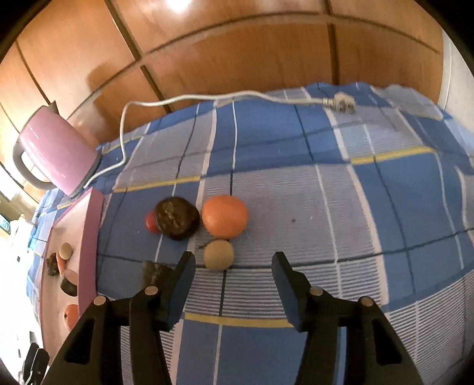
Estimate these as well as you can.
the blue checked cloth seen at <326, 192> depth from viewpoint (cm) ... 16.3
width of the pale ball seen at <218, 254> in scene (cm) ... 2.5
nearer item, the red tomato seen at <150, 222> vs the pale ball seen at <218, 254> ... pale ball
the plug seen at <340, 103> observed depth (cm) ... 20.8
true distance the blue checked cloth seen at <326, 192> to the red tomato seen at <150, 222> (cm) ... 18.3
